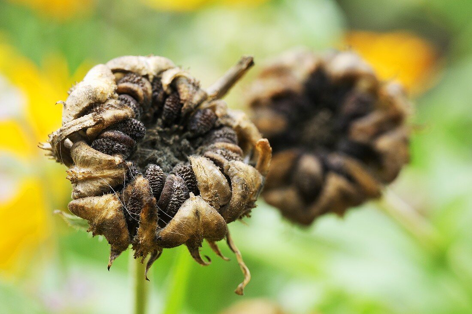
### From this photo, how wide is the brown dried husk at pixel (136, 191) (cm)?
2.6

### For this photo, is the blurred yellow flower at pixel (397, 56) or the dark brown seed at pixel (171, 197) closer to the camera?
dark brown seed

